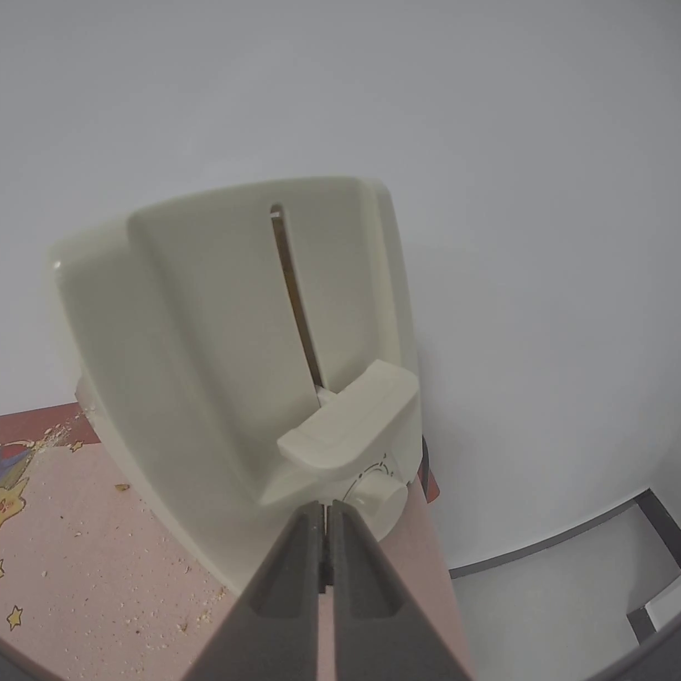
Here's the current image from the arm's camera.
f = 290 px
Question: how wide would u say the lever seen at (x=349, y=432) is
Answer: My estimate is 0.025 m.

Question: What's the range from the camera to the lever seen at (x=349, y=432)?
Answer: I'd say 0.082 m.

